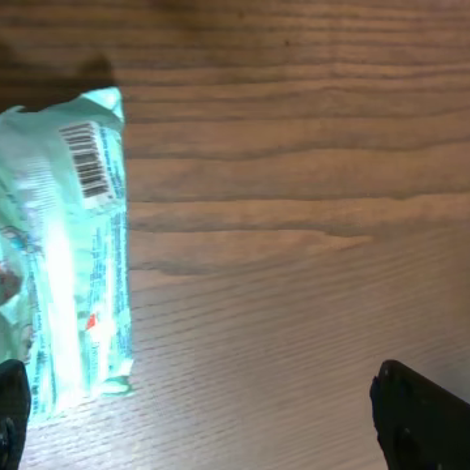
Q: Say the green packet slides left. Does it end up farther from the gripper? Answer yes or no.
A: Yes.
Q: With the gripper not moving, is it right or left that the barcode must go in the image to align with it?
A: Right.
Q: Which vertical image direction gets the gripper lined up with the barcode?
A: Up.
